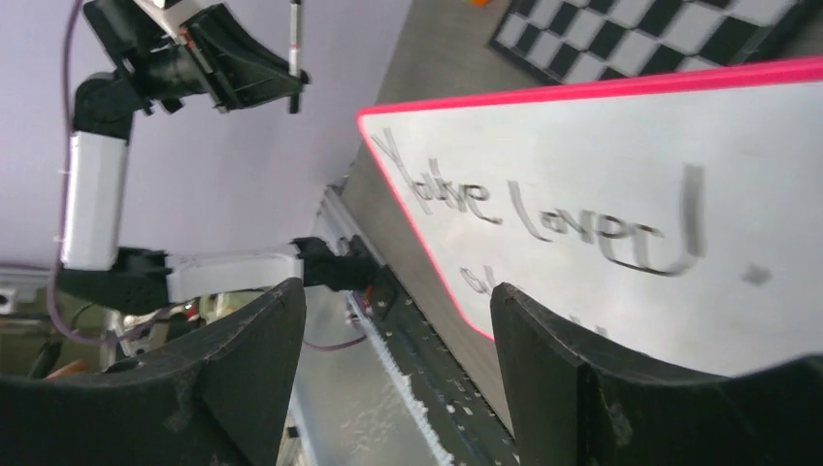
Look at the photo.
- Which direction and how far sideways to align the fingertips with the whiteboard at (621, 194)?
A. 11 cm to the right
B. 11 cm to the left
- A
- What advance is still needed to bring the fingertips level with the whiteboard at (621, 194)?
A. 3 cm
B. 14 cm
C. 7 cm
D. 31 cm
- C
